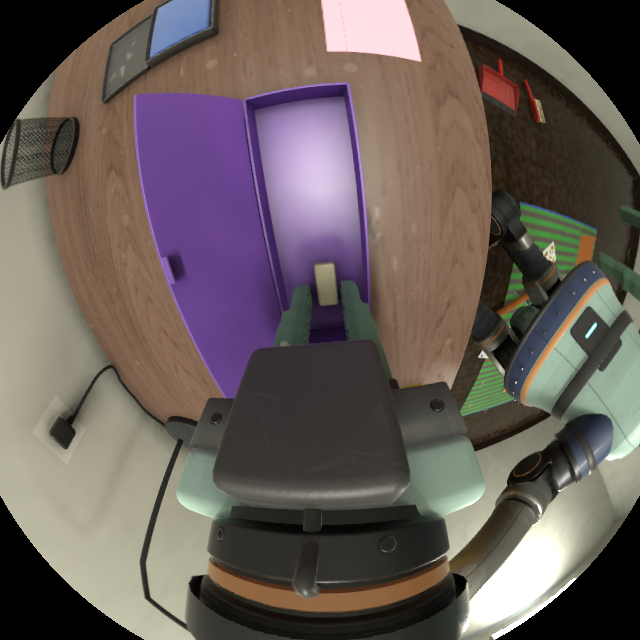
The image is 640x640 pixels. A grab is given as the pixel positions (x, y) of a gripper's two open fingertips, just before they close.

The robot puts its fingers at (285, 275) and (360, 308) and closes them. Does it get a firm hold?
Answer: No

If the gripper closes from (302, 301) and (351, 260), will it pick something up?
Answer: No

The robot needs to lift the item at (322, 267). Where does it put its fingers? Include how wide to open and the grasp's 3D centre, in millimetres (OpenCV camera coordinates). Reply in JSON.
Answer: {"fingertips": [[303, 283], [349, 279]], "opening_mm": 38, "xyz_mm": [5, -32, 180]}

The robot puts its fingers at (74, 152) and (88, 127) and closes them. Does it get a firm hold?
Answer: No

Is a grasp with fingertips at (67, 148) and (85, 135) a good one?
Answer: Yes

